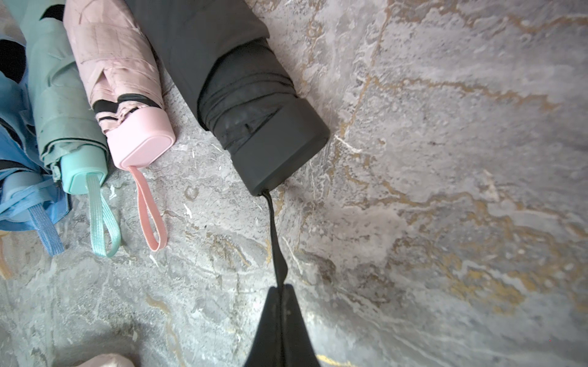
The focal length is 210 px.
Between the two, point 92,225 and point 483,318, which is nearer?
point 483,318

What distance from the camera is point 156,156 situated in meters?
0.176

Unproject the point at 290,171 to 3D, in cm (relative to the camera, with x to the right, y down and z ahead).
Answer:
(0.4, -0.5, 11.8)

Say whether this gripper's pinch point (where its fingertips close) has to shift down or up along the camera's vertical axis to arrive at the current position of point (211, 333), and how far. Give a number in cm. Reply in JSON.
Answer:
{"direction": "down", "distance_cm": 5.2}

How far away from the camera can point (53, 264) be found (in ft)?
0.812

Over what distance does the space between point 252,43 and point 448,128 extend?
11.1 centimetres

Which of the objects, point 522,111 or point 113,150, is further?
point 113,150

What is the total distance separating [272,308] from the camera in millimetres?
79

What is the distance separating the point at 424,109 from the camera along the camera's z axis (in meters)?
0.104

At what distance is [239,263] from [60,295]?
25.7cm

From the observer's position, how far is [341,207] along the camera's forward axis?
11.7 centimetres

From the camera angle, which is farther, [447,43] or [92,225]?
[92,225]

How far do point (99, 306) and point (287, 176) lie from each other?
0.777 feet

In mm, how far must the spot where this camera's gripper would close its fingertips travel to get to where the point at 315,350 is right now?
50

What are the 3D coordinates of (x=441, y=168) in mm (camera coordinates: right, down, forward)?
(77, -6, 100)

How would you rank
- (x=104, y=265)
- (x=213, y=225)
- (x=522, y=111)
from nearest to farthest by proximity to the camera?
(x=522, y=111) → (x=213, y=225) → (x=104, y=265)

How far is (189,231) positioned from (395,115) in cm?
16.0

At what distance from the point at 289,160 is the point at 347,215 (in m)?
0.044

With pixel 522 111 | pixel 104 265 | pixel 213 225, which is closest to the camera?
pixel 522 111

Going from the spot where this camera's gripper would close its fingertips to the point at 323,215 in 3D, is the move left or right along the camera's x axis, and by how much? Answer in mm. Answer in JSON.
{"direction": "right", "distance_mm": 23}

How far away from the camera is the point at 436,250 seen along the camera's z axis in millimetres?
99

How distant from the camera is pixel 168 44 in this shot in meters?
0.128

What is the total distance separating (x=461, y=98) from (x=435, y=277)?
0.081m

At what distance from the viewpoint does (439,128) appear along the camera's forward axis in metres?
0.101

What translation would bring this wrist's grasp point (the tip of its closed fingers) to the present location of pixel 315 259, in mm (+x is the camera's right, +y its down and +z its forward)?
(18, -7, 26)

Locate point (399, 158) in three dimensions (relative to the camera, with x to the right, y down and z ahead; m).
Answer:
(0.061, -0.011, 0.107)

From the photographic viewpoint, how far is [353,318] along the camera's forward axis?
0.111 metres
